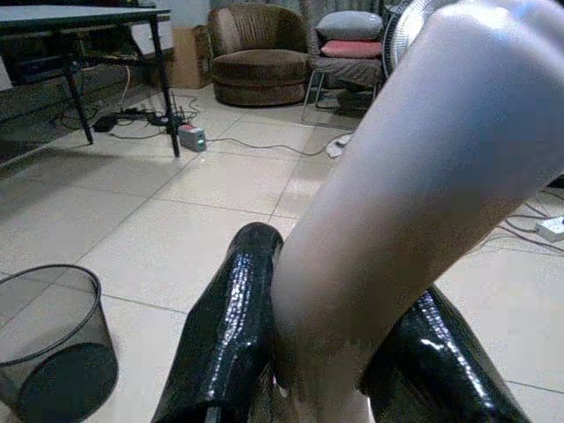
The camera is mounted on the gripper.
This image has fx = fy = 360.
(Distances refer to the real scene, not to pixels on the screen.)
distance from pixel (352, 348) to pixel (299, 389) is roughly 0.016 m
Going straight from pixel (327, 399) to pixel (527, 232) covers 1.421 m.
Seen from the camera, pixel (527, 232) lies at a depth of 1.221 m.
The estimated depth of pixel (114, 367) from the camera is 0.770 m.
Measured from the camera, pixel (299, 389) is 0.068 m away.
